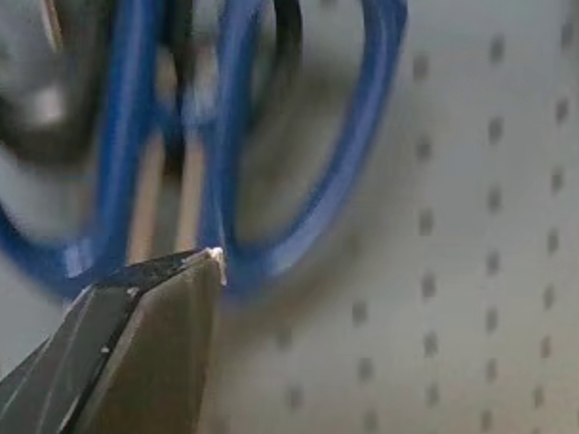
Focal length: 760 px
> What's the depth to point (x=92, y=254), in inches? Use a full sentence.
Relative to the camera, point (x=92, y=254) sits at a depth of 5.9 in.
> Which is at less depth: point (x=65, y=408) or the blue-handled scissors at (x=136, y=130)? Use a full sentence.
Point (x=65, y=408) and the blue-handled scissors at (x=136, y=130) differ in depth, and the closer of them is point (x=65, y=408).
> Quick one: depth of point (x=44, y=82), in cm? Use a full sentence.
Relative to the camera, point (x=44, y=82) sits at a depth of 16.3 cm.
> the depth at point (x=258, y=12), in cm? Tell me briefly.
The distance from the camera to point (x=258, y=12) is 13.8 cm.
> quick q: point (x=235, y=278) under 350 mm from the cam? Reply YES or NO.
YES
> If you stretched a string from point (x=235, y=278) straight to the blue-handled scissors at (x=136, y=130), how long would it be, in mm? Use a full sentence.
The 3D distance between point (x=235, y=278) and the blue-handled scissors at (x=136, y=130) comes to 40 mm.
